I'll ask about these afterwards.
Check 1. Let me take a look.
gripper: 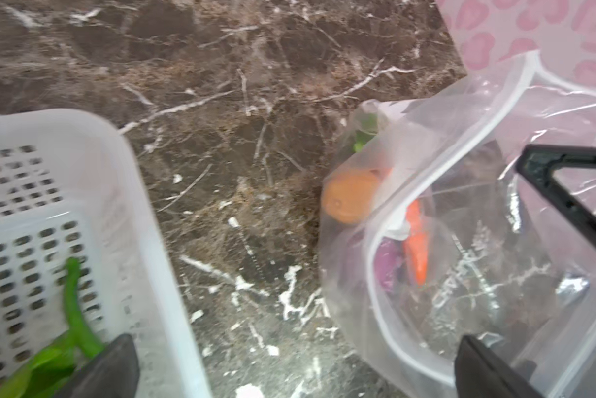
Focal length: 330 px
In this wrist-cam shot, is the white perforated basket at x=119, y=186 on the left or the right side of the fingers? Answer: left
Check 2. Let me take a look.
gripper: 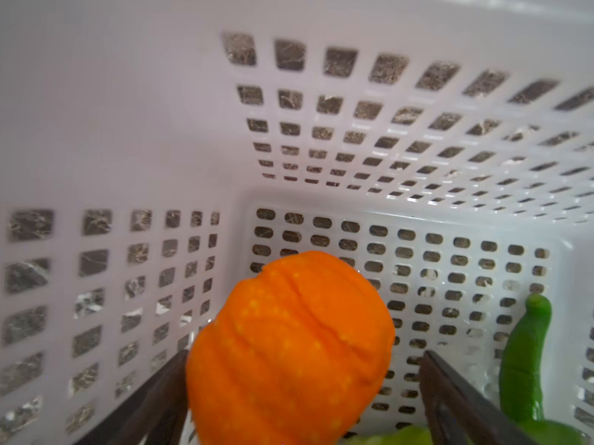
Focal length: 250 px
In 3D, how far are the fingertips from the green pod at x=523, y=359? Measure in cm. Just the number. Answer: 12.5
